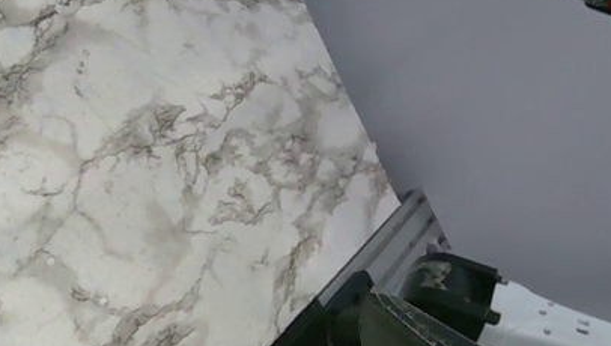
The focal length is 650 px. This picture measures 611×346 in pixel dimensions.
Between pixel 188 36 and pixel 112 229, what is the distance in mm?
221

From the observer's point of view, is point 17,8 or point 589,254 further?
point 589,254

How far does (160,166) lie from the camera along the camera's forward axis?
1.641 feet

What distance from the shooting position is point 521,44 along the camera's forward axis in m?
0.76

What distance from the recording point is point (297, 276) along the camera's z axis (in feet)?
1.97

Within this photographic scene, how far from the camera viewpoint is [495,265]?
2.829 feet

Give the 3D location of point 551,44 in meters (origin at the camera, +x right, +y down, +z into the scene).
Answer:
(0.256, -0.134, 0.751)

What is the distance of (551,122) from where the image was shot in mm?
778

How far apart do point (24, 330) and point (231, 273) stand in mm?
198

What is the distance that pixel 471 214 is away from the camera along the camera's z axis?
85.2 cm

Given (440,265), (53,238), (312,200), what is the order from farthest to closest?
(312,200) > (440,265) > (53,238)

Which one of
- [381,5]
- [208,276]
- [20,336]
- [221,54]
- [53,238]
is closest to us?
[20,336]

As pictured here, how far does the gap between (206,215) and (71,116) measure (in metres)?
0.14

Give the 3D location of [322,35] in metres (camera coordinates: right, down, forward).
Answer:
(0.017, -0.171, 0.846)

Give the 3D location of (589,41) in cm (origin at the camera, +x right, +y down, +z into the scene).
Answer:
(28.8, -13.4, 73.7)

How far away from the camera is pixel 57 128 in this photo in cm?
43.0

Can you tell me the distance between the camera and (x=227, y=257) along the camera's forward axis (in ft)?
1.74

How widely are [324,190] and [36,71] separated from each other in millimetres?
340

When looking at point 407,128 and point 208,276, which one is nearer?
point 208,276

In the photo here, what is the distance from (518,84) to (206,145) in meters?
0.40

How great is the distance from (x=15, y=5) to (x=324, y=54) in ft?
1.37

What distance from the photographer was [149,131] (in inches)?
19.86

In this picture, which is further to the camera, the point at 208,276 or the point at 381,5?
the point at 381,5
